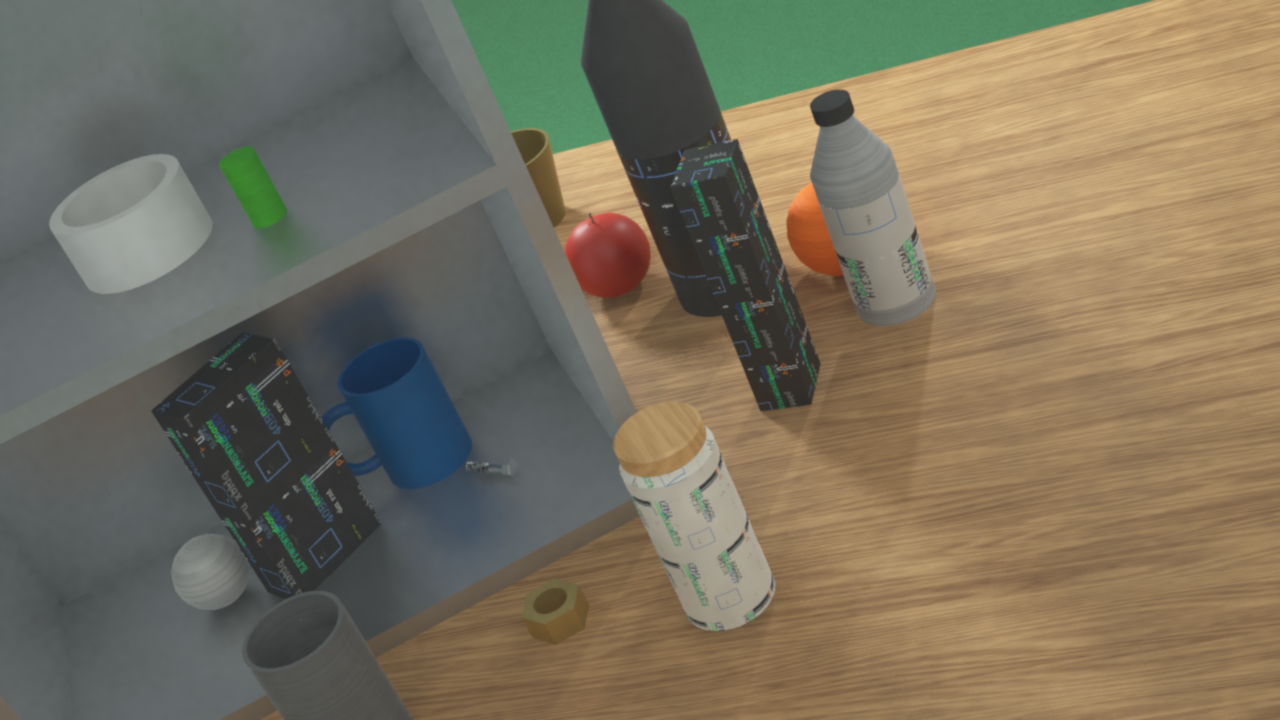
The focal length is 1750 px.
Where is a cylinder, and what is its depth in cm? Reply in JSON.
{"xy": [253, 187], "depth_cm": 113.6}
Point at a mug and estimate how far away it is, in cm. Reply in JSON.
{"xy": [402, 414], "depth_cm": 131.8}
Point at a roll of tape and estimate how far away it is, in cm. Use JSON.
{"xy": [136, 231], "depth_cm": 112.9}
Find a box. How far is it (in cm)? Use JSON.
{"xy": [746, 274], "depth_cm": 123.2}
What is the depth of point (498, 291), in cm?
141.0
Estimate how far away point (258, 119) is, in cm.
128.3
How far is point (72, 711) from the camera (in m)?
1.284
